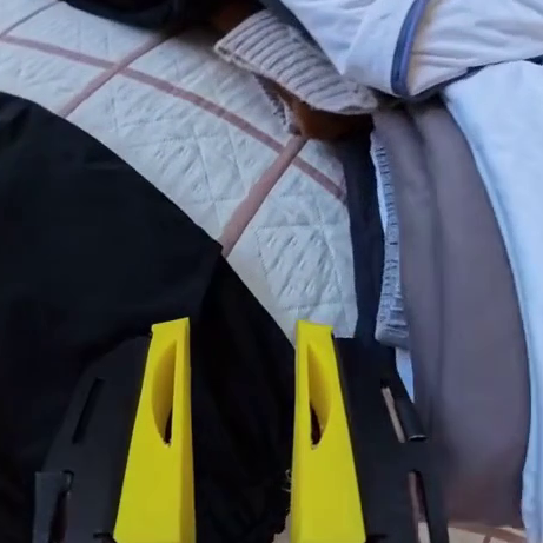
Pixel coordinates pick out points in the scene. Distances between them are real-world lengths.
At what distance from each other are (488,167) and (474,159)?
0.036 feet

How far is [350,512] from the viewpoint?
2.16 inches

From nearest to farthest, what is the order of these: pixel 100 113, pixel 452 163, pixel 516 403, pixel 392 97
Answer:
pixel 516 403
pixel 452 163
pixel 392 97
pixel 100 113

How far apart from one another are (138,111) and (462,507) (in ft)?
1.14

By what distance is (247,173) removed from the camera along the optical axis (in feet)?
0.89

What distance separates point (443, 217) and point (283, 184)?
152 millimetres

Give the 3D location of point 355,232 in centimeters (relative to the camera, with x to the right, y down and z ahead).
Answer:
(6.7, -3.3, 26.6)

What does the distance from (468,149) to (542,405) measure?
124 millimetres

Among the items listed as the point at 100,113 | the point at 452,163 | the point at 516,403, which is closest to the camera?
the point at 516,403

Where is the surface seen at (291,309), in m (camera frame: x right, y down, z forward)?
(0.015, 0.027, 0.242)

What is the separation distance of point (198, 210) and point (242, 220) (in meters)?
0.03

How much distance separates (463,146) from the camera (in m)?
0.15

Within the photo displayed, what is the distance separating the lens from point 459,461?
0.342 ft

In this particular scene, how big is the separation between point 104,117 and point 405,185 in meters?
0.24

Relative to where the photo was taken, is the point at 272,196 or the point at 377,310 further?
the point at 272,196

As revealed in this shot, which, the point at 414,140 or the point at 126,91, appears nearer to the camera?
the point at 414,140

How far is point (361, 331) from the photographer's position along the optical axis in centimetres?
23.0

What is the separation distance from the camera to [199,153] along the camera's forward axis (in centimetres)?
26.4

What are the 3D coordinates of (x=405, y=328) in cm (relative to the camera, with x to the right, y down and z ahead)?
(6.9, 2.6, 16.0)

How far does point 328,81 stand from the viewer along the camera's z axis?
235 millimetres

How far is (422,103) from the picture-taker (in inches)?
6.90

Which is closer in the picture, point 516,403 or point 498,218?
point 516,403

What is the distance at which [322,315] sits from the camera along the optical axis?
0.25 m
